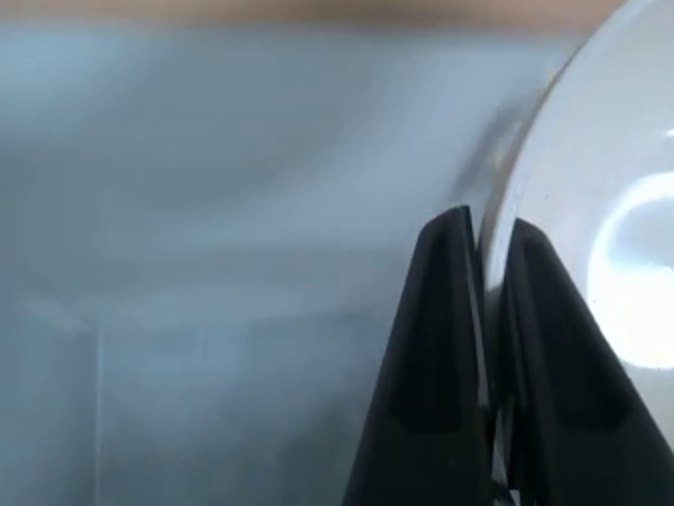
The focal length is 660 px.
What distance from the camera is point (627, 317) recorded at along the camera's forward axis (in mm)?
162

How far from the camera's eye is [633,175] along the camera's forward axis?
0.512 feet

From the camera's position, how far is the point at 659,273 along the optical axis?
0.163 meters

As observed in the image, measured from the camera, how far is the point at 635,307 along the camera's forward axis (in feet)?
0.535

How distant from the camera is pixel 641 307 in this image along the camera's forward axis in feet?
0.536

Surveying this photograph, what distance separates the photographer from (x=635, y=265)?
0.533 feet
